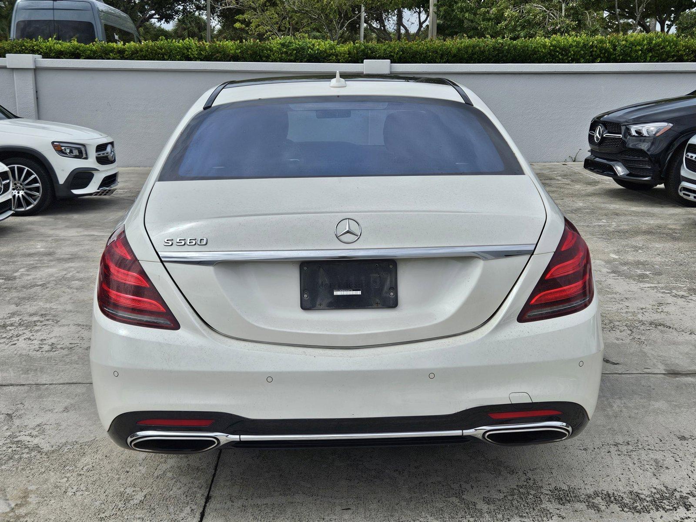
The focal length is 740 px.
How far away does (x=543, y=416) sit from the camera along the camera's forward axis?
8.00 ft

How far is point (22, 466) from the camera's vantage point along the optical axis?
305 centimetres

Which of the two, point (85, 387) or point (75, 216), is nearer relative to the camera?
point (85, 387)

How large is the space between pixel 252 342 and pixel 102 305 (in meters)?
0.56

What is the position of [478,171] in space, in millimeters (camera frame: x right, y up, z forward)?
(504, 345, 2852)

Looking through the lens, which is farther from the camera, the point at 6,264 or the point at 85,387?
the point at 6,264

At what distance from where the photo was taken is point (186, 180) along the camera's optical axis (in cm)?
277

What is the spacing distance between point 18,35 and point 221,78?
482cm

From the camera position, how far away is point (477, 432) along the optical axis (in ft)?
7.89

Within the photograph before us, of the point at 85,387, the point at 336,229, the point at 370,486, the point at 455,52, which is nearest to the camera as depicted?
the point at 336,229

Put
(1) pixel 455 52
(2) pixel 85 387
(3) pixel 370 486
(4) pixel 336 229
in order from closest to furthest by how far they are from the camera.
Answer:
(4) pixel 336 229 → (3) pixel 370 486 → (2) pixel 85 387 → (1) pixel 455 52

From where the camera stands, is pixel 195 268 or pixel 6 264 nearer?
pixel 195 268

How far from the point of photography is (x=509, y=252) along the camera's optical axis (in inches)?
92.6

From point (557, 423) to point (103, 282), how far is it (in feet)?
5.26

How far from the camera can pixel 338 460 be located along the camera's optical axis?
3086mm

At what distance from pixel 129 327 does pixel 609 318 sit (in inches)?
141

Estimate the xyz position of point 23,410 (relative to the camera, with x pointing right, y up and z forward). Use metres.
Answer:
(-1.58, -0.73, 3.59)

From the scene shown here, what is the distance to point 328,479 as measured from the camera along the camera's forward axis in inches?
116

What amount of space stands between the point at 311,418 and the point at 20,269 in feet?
16.3

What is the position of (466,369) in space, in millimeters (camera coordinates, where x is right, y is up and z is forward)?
(378, -343, 2342)

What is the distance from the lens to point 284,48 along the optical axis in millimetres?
14516

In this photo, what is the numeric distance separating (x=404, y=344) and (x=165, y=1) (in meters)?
46.3

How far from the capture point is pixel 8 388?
12.7 ft
